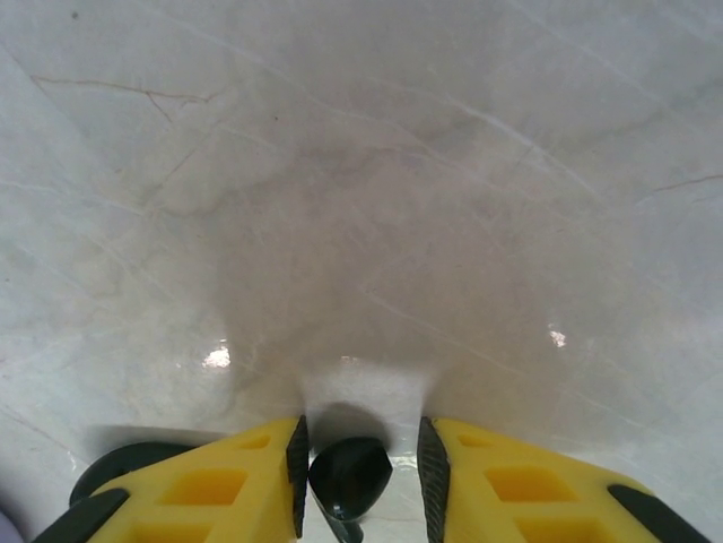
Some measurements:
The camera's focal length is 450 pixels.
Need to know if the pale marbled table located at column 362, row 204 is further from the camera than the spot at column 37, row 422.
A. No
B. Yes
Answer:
A
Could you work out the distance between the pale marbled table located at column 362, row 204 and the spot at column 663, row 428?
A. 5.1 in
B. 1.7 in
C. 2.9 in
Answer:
C
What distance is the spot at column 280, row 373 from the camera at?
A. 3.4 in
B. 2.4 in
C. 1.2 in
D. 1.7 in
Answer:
A
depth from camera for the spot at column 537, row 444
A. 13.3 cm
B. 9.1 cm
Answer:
B
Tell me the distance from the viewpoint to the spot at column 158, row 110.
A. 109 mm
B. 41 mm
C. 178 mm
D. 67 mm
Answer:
D
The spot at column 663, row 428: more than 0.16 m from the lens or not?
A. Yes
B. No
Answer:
B
